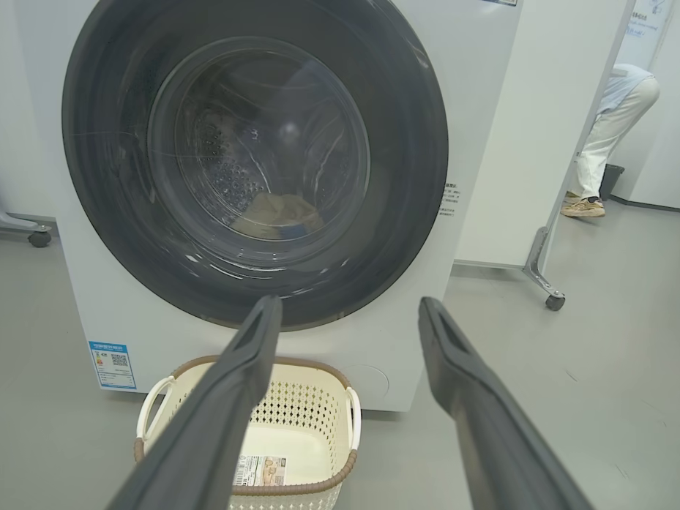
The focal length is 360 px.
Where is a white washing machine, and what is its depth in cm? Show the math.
Pixel: (265, 140)
Opposite edges: (56, 205), (466, 205)
Apparent size = 466 − 56 = 410 px
True size ≈ 55.5 cm
Depth = focal length × true size / apparent size = 360 × 55.5 / 410 = 48.7 cm
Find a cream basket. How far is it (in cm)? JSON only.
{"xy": [304, 426], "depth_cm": 61.5}
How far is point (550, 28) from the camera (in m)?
0.959
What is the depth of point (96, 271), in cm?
51.5
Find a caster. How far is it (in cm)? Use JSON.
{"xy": [41, 236], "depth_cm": 110.8}
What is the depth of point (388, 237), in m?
0.473
